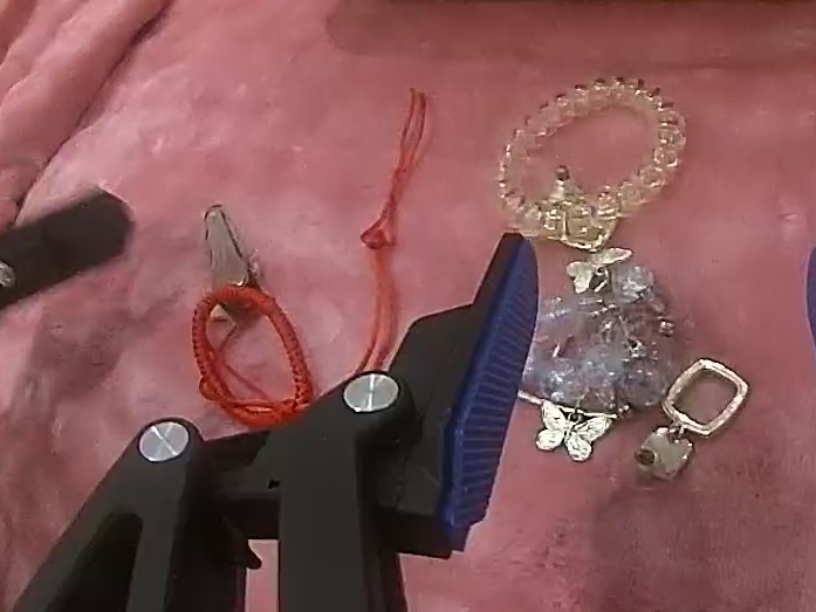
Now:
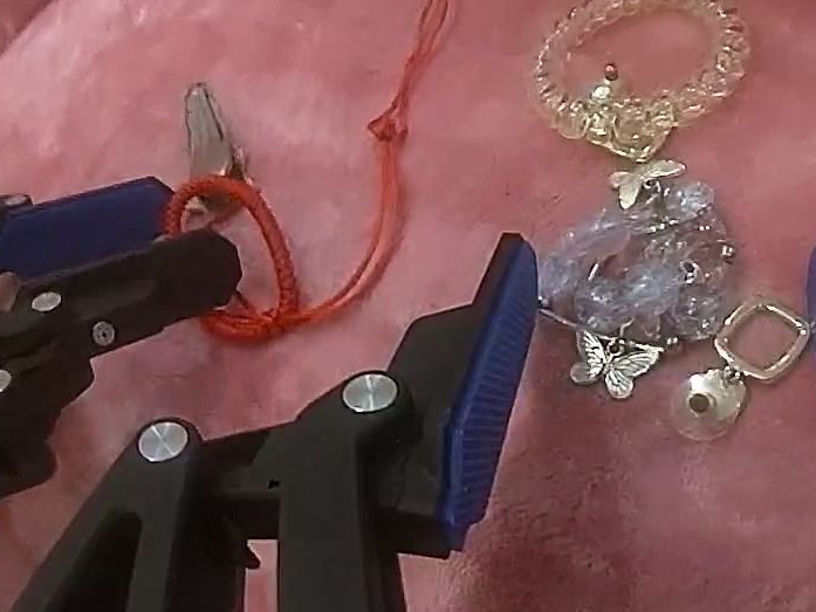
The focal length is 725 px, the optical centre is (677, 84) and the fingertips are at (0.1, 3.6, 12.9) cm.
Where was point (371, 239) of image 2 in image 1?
[370, 337]
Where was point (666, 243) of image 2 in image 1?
[608, 325]
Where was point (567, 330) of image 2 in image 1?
[533, 405]
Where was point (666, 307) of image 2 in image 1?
[615, 379]
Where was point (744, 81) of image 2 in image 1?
[680, 168]
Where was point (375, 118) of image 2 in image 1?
[366, 229]
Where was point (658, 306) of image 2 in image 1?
[607, 379]
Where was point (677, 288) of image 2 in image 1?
[623, 362]
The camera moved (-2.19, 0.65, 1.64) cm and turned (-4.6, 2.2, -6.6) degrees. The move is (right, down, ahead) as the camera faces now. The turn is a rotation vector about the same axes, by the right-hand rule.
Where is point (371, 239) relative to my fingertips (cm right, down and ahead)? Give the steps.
In image 1: (370, 337)
Lens distortion: too large to triangulate
Depth by eye ≈ 14.2 cm
Right of the camera ≈ -6.5 cm
Down from the camera ≈ 3.3 cm
From the fingertips = (right, down, depth) - fingertips = (-6.5, 3.3, 14.2) - (0.1, 3.6, 12.9) = (-6.6, -0.3, 1.3) cm
Between the fingers? no
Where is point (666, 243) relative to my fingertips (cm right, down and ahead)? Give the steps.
In image 1: (608, 325)
Lens distortion: small
Without the rotation = (608, 325) rotated by (4.6, -2.2, 6.6) degrees = (558, 252)
Disparity in x = 558 - 666 = -108 px
Pixels from centre = 558 - 677 = -119 px
Depth = (focal length × move right - pixels from centre × move ahead) / disparity = (725 × (-2.19) - (-119) × 1.64) / (-108) = (-1587.75 - (-195.16)) / (-108) = -1392.59 / (-108) = 12.9 cm
Right of the camera = (x - centre x) × depth / focal length = (666 - 677) × 12.9 / 725 = -0.2 cm
Down from the camera = (y - centre y) × depth / focal length = (243 - 84) × 12.9 / 725 = 2.8 cm
From the fingertips = (right, down, depth) - fingertips = (-0.2, 2.8, 12.9) - (0.1, 3.6, 12.9) = (-0.3, -0.8, 0.0) cm
Between the fingers? yes
